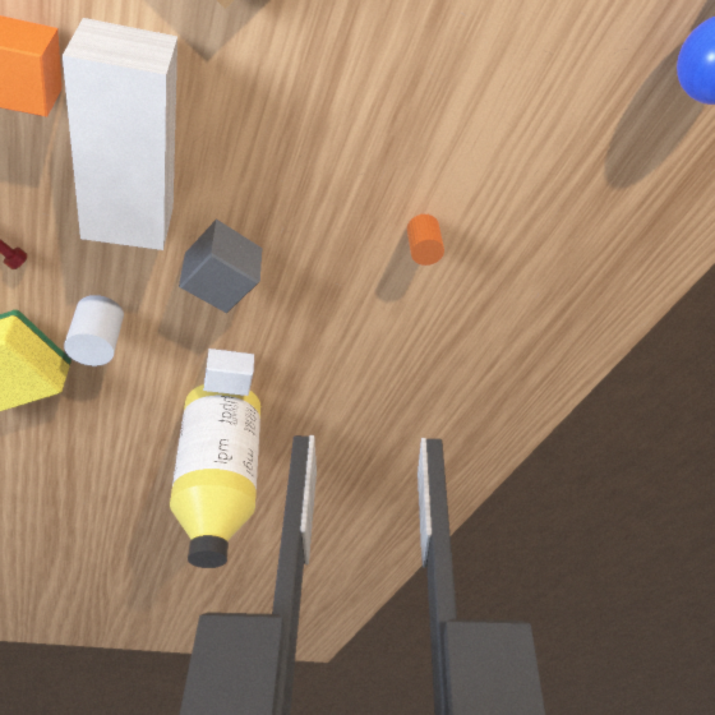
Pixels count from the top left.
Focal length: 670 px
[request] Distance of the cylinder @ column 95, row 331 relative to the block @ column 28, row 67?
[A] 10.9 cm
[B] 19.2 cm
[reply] [B] 19.2 cm
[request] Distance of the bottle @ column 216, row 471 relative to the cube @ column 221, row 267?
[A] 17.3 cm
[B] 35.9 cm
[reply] [A] 17.3 cm
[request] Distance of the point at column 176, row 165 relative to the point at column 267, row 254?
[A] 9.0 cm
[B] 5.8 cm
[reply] [A] 9.0 cm
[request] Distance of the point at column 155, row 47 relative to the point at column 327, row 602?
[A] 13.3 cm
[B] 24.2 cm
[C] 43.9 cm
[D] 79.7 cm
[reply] [D] 79.7 cm
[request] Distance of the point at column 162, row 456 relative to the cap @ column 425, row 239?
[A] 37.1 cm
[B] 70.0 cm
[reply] [A] 37.1 cm
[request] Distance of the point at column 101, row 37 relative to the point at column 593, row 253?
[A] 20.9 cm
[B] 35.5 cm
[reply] [B] 35.5 cm
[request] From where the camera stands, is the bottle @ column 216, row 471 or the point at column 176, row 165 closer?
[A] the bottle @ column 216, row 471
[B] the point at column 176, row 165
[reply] [B] the point at column 176, row 165
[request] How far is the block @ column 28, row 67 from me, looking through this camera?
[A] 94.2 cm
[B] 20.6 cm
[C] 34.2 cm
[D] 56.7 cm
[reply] [C] 34.2 cm
